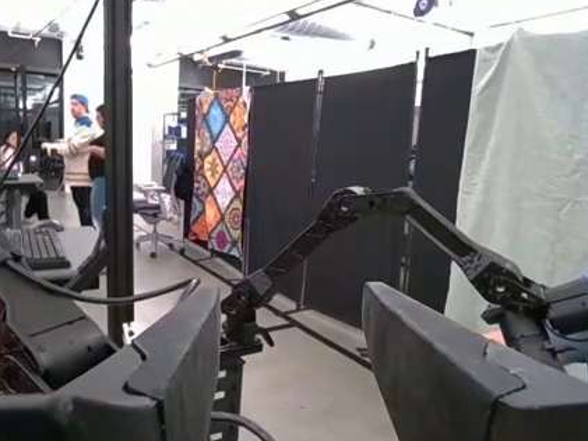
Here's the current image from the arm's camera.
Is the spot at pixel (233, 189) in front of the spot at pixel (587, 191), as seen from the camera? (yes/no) no
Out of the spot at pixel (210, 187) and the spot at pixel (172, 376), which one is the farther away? the spot at pixel (210, 187)
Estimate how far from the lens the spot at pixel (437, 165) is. 2.37 m
